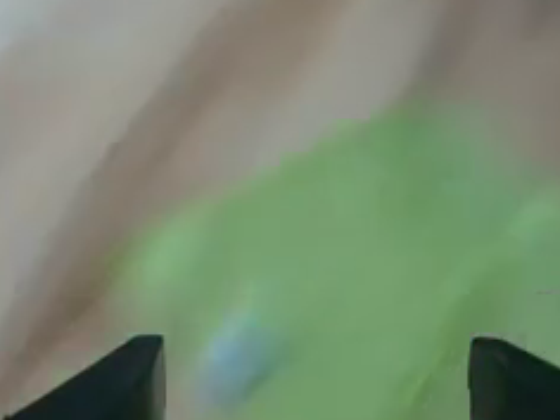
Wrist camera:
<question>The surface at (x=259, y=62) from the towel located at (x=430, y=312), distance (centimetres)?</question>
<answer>Around 13.8 cm.</answer>
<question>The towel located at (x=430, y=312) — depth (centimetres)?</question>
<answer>Around 28.9 cm.</answer>
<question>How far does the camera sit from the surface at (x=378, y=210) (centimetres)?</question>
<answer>Around 31.3 cm.</answer>
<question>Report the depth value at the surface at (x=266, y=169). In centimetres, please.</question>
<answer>Around 31.7 cm.</answer>
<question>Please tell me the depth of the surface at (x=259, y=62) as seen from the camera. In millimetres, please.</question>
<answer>Around 351 mm.</answer>
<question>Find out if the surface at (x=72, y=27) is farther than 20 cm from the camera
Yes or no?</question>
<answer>Yes.</answer>
